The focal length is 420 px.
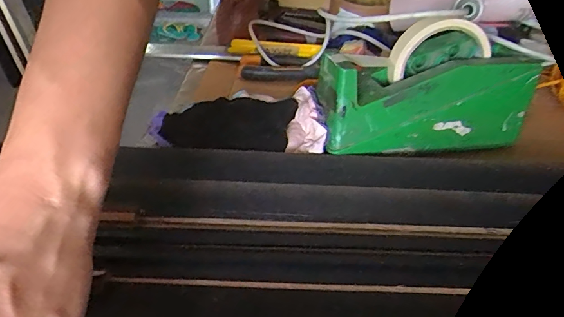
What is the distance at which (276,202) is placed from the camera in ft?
1.106

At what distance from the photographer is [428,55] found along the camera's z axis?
1.332ft

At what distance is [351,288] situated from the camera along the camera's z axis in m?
0.281

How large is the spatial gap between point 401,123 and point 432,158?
44 millimetres

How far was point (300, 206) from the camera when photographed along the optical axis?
333 millimetres

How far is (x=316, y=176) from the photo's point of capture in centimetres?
36.3

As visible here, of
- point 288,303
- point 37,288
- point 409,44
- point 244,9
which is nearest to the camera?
point 37,288

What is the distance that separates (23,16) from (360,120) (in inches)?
86.01

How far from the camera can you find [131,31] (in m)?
0.253

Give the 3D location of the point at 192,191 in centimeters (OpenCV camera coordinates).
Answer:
(-7.4, 2.7, 35.0)

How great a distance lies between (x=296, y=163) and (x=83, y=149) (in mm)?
196

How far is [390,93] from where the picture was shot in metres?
0.385

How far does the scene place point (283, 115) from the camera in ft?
1.480

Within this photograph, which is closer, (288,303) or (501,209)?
(288,303)

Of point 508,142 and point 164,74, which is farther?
point 164,74

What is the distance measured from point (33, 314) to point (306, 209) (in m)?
0.194

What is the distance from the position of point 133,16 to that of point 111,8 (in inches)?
0.52

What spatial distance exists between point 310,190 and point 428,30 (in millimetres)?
184

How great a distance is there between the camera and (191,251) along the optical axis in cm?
29.8

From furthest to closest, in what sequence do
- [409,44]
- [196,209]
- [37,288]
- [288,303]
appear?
[409,44], [196,209], [288,303], [37,288]

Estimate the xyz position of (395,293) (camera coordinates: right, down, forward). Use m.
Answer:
(0.075, 0.089, 0.279)

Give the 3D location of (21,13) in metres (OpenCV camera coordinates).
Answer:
(-1.237, -0.687, 2.019)

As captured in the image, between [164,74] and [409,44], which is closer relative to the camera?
[409,44]
